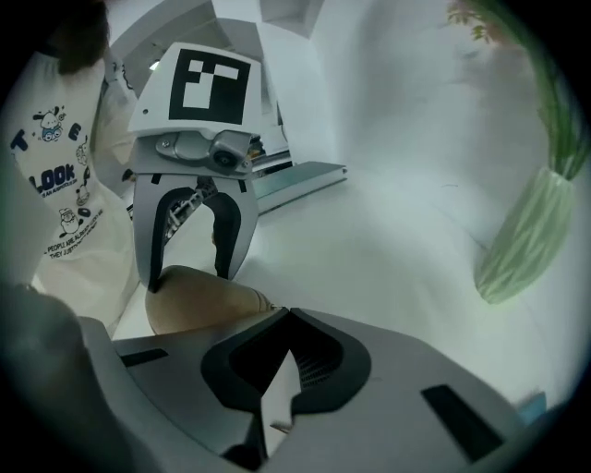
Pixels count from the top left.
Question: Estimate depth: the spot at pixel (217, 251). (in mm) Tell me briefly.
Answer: It's about 143 millimetres away.

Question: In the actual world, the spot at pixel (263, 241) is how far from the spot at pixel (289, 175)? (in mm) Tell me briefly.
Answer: They're about 205 millimetres apart.

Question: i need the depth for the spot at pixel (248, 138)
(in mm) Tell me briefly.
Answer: About 99 millimetres from the camera.

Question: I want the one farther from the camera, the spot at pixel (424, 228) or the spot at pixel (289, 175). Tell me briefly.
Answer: the spot at pixel (289, 175)

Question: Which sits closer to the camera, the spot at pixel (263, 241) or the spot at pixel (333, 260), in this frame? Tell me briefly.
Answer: The spot at pixel (333, 260) is in front.

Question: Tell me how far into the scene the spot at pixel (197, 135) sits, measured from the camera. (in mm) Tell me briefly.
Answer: 80 millimetres or so.

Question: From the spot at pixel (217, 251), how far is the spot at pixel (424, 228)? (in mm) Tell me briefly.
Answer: Roughly 271 millimetres.

